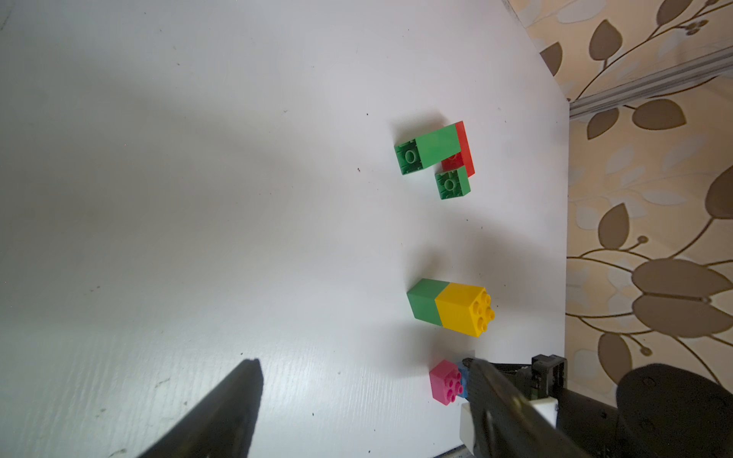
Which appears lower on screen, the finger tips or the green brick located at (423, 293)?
the finger tips
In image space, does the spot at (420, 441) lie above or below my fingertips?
below
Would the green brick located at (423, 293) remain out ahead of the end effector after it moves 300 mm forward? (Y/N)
N
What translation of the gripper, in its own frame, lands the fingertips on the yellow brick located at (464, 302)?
91 mm right; 75 mm down; 119 mm forward
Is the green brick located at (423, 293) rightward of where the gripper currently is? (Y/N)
Y
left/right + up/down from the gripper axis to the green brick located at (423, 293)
61 mm right; 90 mm down
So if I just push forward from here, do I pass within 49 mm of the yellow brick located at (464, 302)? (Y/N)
N
